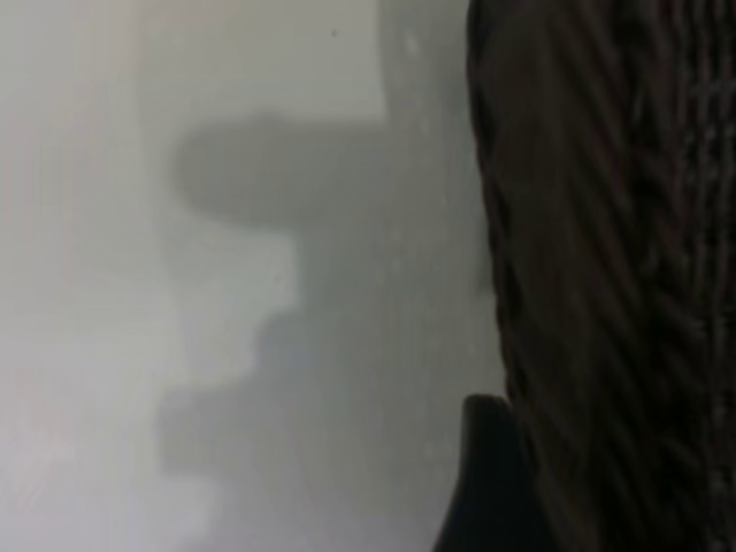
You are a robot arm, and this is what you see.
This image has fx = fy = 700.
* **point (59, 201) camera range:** 0.209 meters.
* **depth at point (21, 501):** 0.217 meters.
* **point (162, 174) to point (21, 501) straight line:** 0.109 meters.
